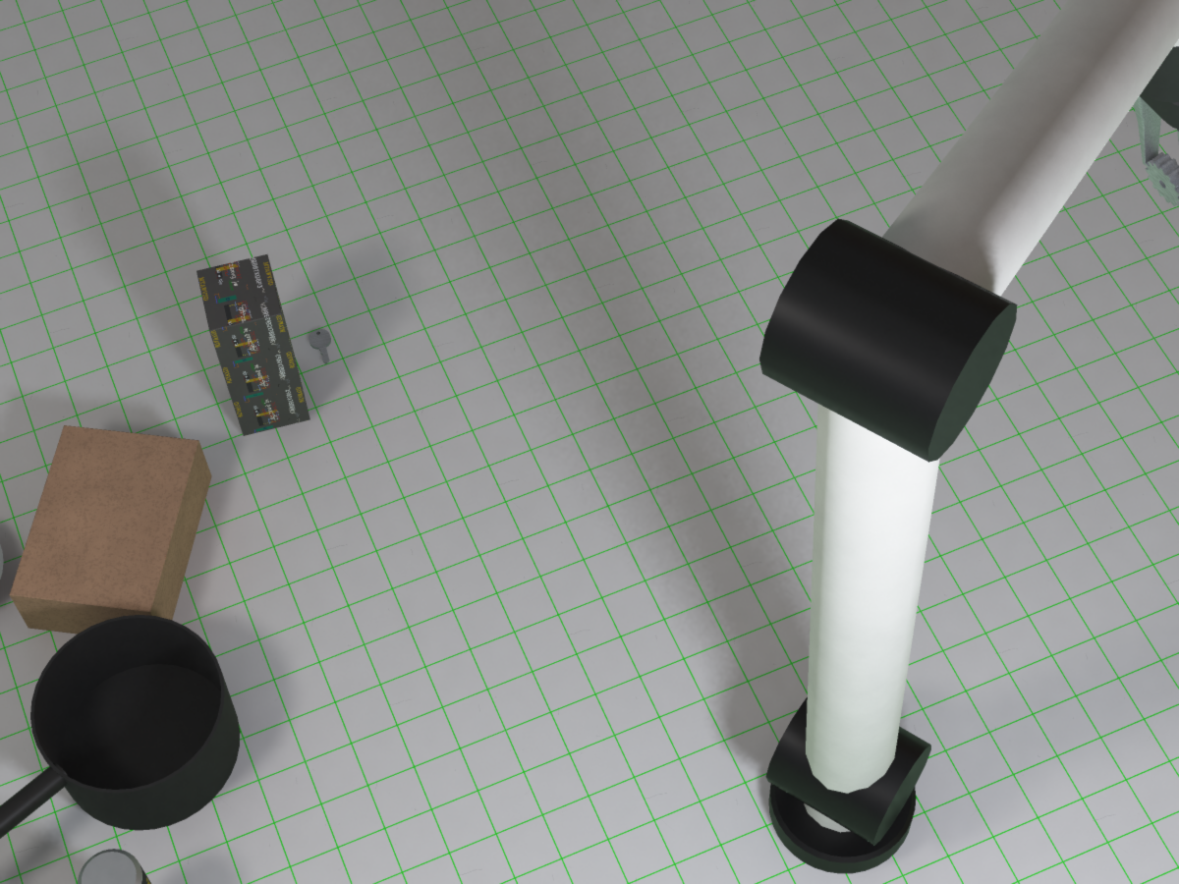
The box @ (111, 529) and the gear @ (1164, 177): distance in m? Return JSON.
Answer:
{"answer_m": 0.99}
The key @ (320, 343) and pixel (1002, 168): distance in m? Return JSON.
Answer:
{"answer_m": 1.07}
Pixel (76, 777) and pixel (908, 567): distance in m? Return JSON.
Answer:
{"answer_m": 0.90}
